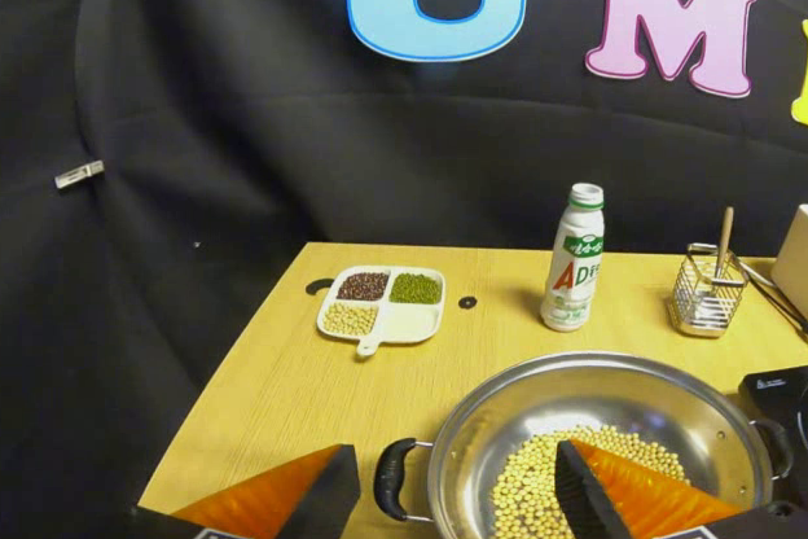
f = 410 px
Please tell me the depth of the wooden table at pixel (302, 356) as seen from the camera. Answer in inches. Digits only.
18

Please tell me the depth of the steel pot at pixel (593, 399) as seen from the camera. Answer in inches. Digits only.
14

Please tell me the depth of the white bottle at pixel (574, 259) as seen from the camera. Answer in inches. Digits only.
18

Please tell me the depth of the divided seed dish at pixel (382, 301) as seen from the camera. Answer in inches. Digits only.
21

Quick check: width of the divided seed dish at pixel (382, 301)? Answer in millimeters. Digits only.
161

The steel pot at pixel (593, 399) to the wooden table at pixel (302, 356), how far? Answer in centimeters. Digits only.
33

